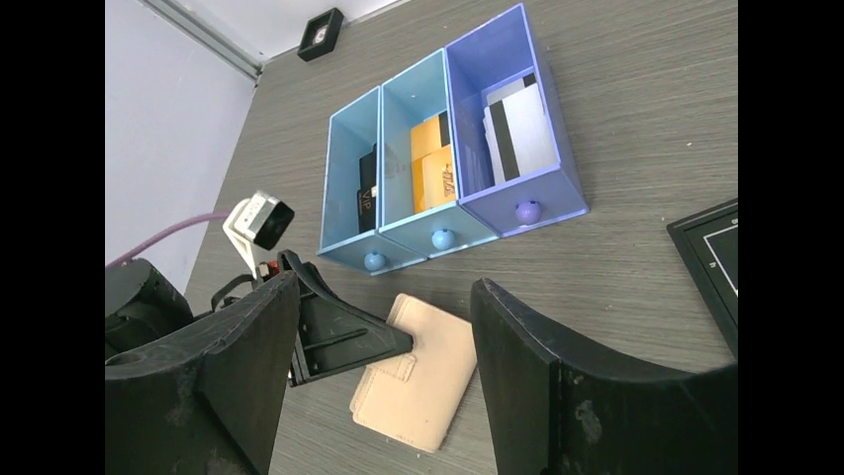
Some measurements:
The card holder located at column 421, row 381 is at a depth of 0.327 m.
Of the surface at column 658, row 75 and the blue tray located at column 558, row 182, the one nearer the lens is the blue tray located at column 558, row 182.
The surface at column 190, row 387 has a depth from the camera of 0.068 m.
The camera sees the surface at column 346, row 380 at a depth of 0.416 m.
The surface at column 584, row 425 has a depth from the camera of 0.065 m.
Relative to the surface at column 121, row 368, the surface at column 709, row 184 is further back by 0.234 m.
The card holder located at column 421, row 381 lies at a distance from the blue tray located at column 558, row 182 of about 0.177 m.
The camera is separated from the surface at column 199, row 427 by 0.071 m.
